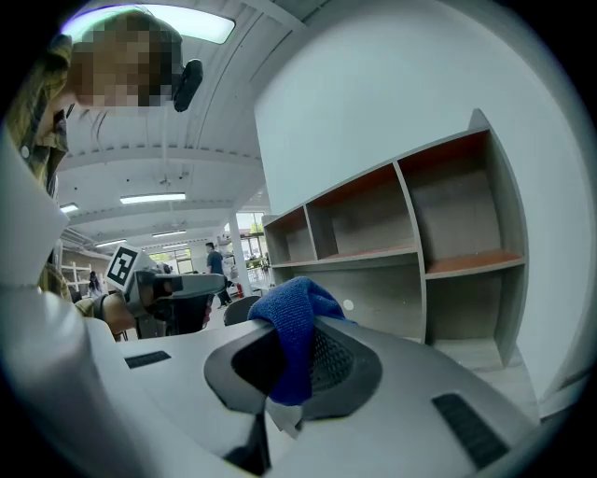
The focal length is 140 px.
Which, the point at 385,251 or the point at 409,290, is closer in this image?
the point at 385,251

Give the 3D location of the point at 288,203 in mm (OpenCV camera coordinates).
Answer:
(-52, -201, 757)

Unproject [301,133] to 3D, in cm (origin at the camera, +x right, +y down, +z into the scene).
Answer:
(1.8, -55.8, 62.6)

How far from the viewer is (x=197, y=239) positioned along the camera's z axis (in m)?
4.053

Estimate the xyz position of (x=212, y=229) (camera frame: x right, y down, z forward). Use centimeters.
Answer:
(-286.3, -38.2, 425.7)

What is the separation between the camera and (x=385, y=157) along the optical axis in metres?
0.389

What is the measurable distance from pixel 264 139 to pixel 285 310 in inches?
43.69

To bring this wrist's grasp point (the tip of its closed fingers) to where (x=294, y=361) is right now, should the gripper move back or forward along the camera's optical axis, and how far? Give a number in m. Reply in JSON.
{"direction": "back", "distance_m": 0.028}

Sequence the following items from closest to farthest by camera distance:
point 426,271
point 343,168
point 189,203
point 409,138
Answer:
point 426,271, point 409,138, point 343,168, point 189,203

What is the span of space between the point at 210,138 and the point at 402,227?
246.1 cm

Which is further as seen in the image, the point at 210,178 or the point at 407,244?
the point at 210,178

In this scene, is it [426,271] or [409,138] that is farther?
[409,138]

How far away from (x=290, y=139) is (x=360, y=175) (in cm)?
56.5

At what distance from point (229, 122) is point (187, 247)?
13.939 feet

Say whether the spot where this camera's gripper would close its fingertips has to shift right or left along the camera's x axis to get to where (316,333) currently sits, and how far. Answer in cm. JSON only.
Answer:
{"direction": "right", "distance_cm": 1.9}

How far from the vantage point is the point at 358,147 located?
0.448m

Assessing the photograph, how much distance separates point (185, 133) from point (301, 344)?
8.087ft

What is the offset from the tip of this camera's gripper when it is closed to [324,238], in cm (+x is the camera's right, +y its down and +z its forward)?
(10.5, -6.1, 41.7)

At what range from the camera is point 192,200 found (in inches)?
117.37

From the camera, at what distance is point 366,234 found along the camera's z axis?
475mm

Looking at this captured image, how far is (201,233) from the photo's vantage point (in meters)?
4.107

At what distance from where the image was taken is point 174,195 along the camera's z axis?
191.4 centimetres

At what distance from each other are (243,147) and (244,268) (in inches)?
114.10

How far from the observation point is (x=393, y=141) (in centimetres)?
35.9

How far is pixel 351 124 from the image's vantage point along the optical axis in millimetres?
447

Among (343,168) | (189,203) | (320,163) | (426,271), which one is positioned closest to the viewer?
(426,271)

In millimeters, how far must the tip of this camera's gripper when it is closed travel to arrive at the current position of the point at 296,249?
651
